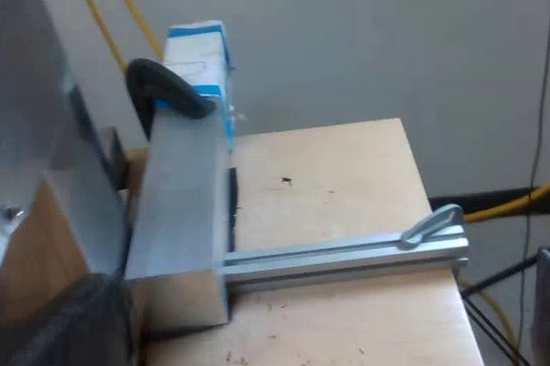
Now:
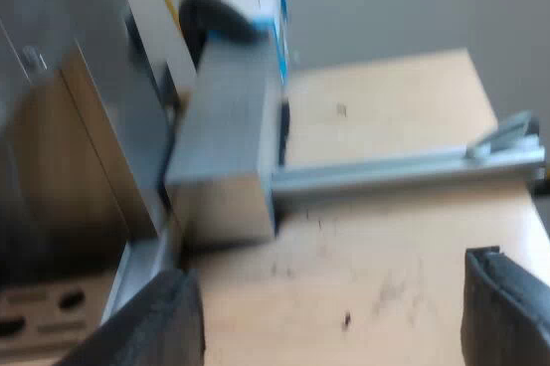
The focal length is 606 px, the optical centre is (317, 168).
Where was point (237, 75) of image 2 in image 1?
[188, 155]
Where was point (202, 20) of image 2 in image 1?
[150, 88]
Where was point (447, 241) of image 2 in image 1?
[384, 327]
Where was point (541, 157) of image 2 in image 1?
[465, 244]
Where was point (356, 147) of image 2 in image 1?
[301, 223]
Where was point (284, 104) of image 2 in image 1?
[232, 174]
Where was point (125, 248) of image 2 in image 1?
hidden
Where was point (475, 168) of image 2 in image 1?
[409, 254]
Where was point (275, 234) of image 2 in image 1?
[229, 319]
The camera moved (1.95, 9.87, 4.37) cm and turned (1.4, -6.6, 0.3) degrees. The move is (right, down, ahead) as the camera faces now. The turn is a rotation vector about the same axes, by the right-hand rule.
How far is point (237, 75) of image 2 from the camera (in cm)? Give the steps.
Match in image 1: (188, 155)
Lens distortion: small
Corrected for the turn = (188, 155) rotated by (-1.4, 6.6, -0.3) degrees = (260, 170)
Parallax in y = 170 - 75 = 95 px
Pixels from centre = 170 - 168 = 2 px
Depth = (focal length * move down - pixels from centre * move ahead) / parallax = (606 * 9.87 - 2 * 4.37) / 95 = (5981.22 - 8.74) / 95 = 5972.48 / 95 = 62.9 cm
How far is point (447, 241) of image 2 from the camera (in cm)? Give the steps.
Match in image 1: (384, 327)
Lens distortion: small
Corrected for the turn = (384, 327) rotated by (-1.4, 6.6, -0.3) degrees = (458, 346)
Parallax in y = 346 - 241 = 105 px
Pixels from centre = 346 - 168 = 178 px
Depth = (focal length * move down - pixels from centre * move ahead) / parallax = (606 * 9.87 - 178 * 4.37) / 105 = (5981.22 - 777.86) / 105 = 5203.36 / 105 = 49.6 cm
